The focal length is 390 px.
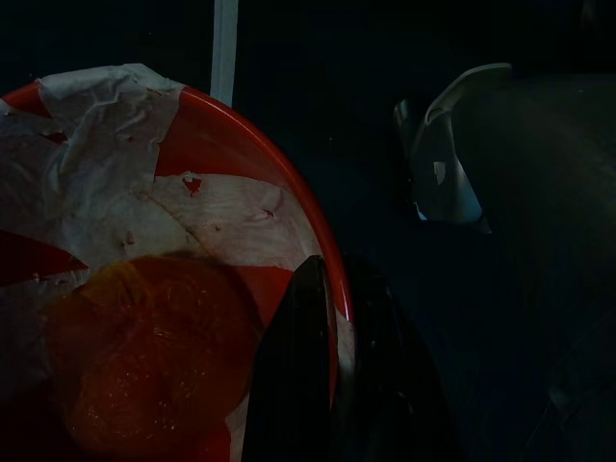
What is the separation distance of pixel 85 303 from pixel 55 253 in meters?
0.025

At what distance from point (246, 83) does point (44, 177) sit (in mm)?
546

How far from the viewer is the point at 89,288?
14.3cm

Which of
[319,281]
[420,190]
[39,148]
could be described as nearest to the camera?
[319,281]

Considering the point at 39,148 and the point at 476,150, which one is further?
the point at 476,150

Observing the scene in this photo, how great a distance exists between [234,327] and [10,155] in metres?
0.088

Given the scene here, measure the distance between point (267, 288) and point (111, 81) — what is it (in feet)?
0.279

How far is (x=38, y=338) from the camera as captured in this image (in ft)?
0.480

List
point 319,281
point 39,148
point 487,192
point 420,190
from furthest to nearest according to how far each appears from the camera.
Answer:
point 420,190
point 487,192
point 39,148
point 319,281

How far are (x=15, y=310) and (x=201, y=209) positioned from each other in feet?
0.260

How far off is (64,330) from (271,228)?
0.278ft

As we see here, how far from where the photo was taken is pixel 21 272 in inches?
5.75

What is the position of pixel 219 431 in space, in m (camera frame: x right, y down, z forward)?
(-0.032, 0.069, 0.134)

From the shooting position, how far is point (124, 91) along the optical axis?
0.329ft

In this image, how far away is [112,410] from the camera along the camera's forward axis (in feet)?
0.411

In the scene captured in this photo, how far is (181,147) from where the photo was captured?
0.126m

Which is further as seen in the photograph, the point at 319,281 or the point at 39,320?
the point at 39,320

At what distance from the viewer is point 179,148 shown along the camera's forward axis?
0.126 metres

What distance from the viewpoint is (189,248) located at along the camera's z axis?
0.153 m

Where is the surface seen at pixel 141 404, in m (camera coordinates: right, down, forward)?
(-0.055, 0.057, 0.126)

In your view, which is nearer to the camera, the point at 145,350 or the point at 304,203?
the point at 304,203

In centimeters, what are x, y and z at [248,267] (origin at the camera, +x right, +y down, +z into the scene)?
(-2.4, 1.5, 15.0)

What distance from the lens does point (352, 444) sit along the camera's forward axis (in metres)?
0.068
